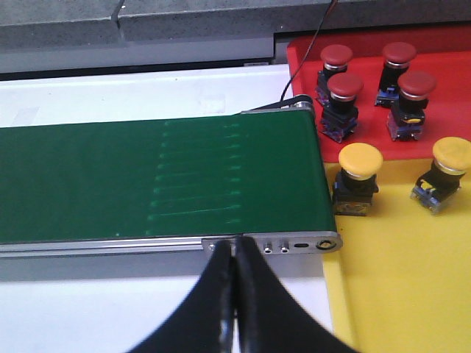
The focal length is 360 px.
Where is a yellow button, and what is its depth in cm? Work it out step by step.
Position in the image: (360, 158)
Edge pixels: (346, 146), (375, 172)
Apparent span = sqrt((375 - 346)^2 + (172 - 146)^2) = 39 px
Real span: about 3.5 cm
Distance from the camera = focal length * real span / apparent span = 360 * 3.5 / 39 = 32.3 cm
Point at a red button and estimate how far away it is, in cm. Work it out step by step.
Position in the image: (335, 54)
Edge pixels: (320, 55), (352, 55)
Apparent span = 352 - 320 = 32 px
Real span: about 3.6 cm
Distance from the camera = focal length * real span / apparent span = 360 * 3.6 / 32 = 40.5 cm
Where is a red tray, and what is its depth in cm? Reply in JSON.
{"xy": [444, 45], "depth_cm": 53.2}
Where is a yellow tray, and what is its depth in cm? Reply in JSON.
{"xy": [398, 277], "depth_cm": 32.7}
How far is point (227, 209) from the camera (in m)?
0.312
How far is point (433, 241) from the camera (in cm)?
34.6
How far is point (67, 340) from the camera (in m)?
0.321
